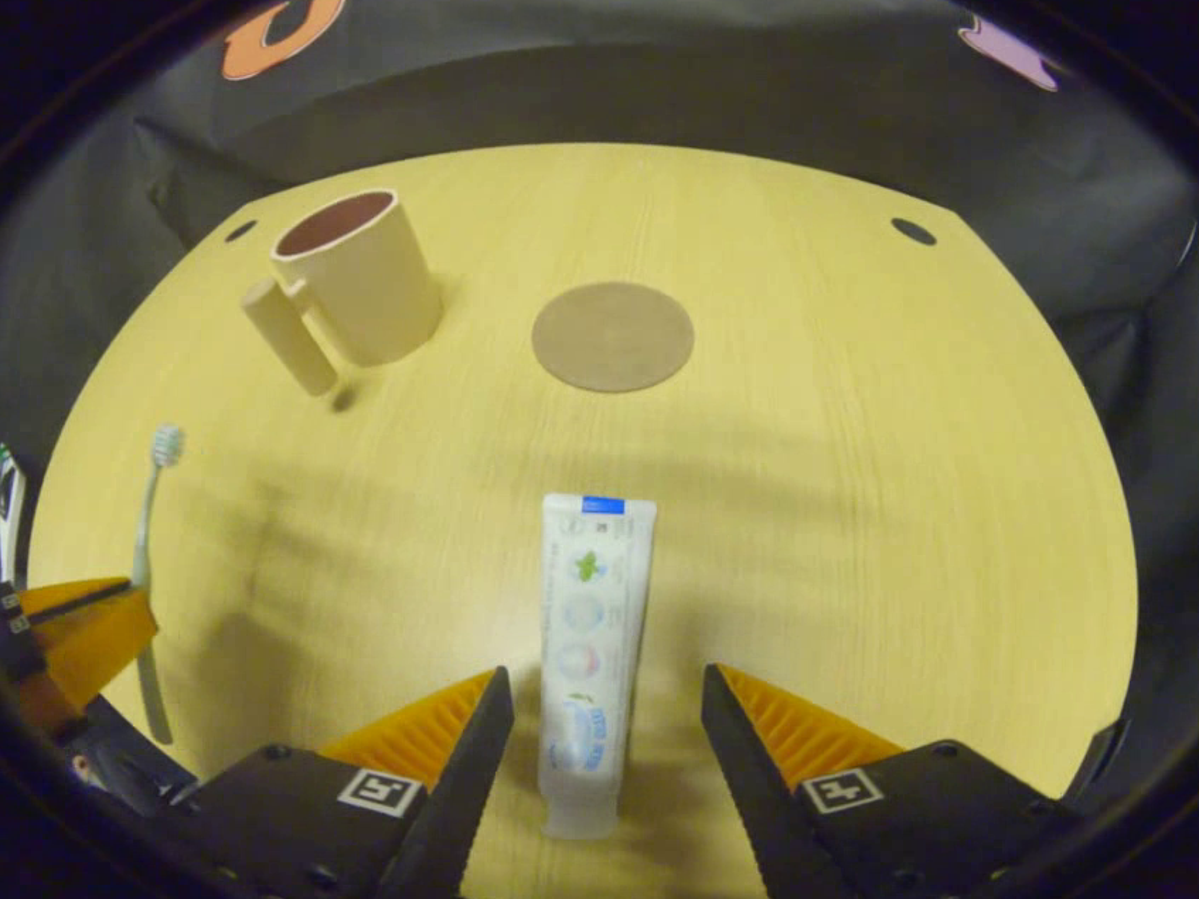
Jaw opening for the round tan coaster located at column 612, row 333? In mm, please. It's about 94 mm across.
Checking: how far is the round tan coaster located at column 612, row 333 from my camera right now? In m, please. That's 0.256 m.
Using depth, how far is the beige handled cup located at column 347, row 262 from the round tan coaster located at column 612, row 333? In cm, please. It's about 15.7 cm.
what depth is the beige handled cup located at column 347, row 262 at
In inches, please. 6.8 in or so.
